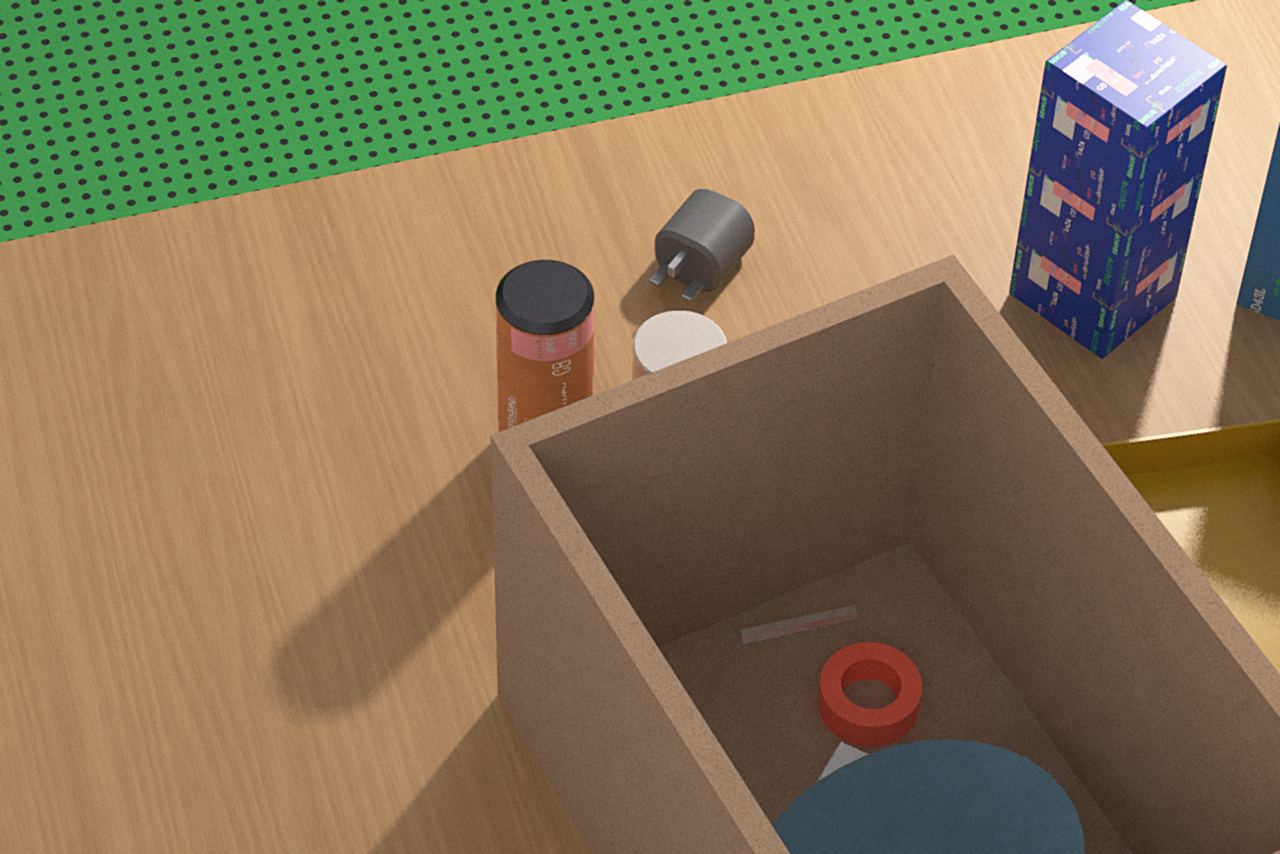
3D dist the plug at [702, 242] to point [293, 220] (m) = 0.25
estimated depth of the plug at [702, 242] (m) = 1.92
estimated depth of point [339, 628] (m) = 1.79
